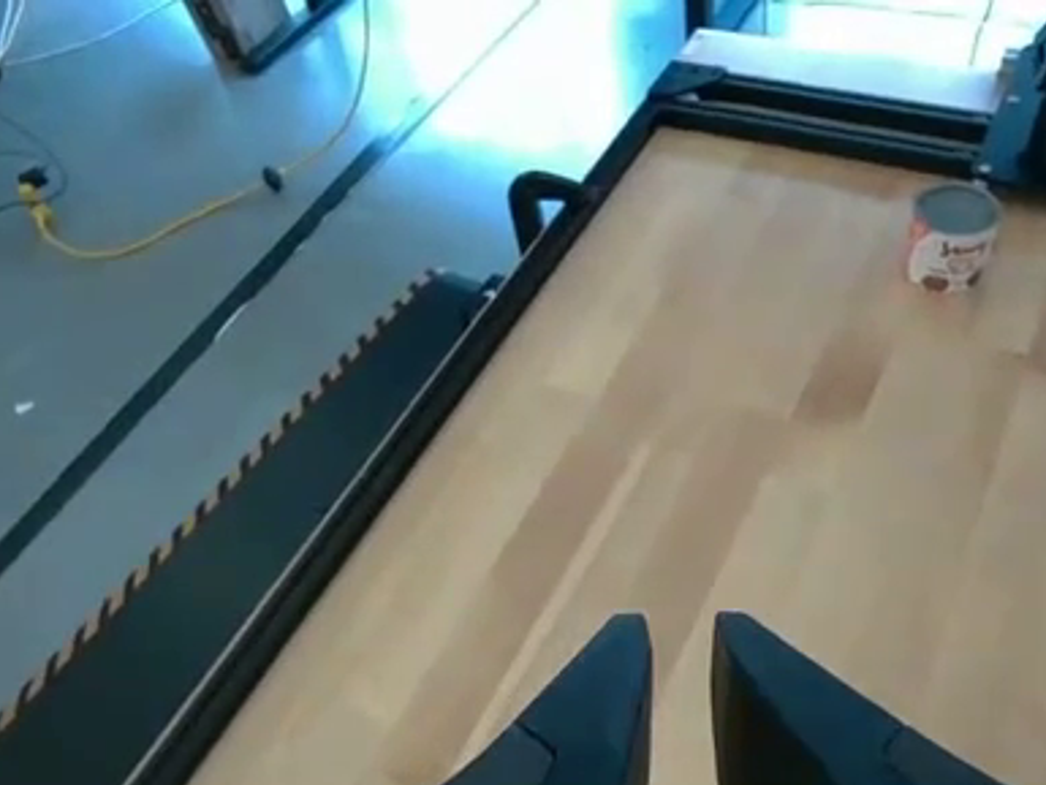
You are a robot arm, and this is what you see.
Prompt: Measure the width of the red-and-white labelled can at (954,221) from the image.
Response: 6.0 cm

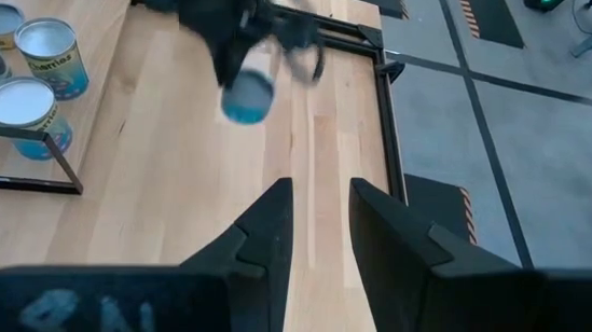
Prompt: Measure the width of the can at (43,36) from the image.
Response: 6.4 cm

